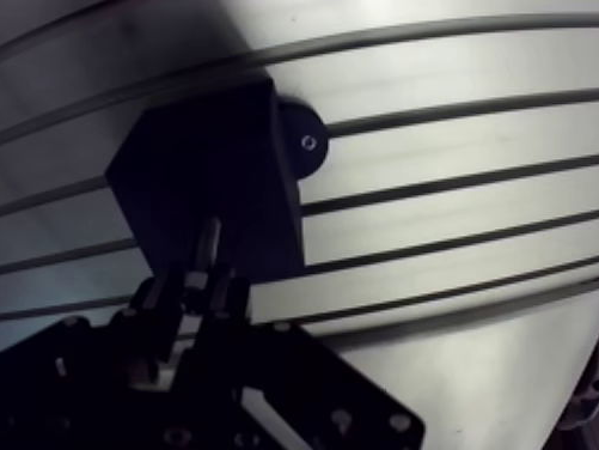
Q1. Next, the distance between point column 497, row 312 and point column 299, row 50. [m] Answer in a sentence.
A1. The actual distance between point column 497, row 312 and point column 299, row 50 is close to 0.259 metres.

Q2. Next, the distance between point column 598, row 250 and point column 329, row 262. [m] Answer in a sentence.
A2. The actual distance between point column 598, row 250 and point column 329, row 262 is close to 0.228 metres.

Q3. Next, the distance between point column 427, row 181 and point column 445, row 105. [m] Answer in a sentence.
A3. The actual distance between point column 427, row 181 and point column 445, row 105 is close to 0.051 metres.

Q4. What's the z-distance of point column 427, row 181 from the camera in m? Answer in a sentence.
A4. The z-distance from the camera to point column 427, row 181 is 0.282 metres.

